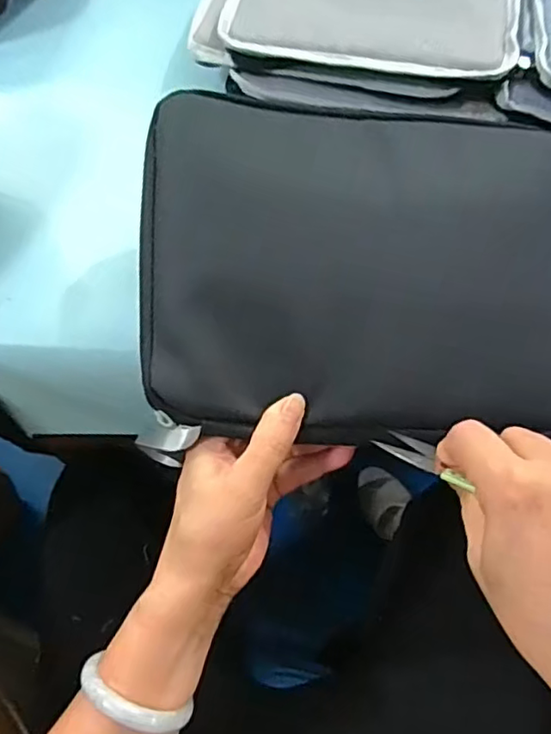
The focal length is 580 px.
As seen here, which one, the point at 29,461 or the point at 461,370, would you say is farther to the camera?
the point at 29,461

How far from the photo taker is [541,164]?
1.270 feet

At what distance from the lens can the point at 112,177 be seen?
1.497 ft

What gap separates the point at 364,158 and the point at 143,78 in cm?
24.3

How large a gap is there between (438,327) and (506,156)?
0.12 meters

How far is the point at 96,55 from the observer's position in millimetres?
509

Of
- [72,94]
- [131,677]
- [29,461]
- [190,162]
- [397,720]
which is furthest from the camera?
[29,461]

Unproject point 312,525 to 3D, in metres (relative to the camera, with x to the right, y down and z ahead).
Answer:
(0.064, 0.274, 0.993)

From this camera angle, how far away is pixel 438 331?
0.36 meters

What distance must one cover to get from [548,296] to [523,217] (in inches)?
2.17

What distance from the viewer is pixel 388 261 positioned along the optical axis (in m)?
0.36

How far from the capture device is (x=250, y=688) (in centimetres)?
47.9

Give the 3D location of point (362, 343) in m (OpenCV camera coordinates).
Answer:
(0.052, -0.014, 0.348)

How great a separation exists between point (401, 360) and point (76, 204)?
0.875 feet

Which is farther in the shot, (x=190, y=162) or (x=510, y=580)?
(x=190, y=162)

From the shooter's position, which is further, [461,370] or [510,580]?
[461,370]

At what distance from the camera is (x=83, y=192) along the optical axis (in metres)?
0.45

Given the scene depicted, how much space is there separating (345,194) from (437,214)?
6.1cm

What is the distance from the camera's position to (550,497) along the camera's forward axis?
0.23 meters

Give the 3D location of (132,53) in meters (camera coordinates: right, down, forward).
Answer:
(-0.120, -0.265, 0.511)

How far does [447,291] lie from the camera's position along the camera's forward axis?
0.37 m

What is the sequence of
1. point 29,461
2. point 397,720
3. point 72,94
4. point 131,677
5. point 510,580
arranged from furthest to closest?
point 29,461 → point 72,94 → point 397,720 → point 131,677 → point 510,580

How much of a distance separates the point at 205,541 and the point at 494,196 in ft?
0.92
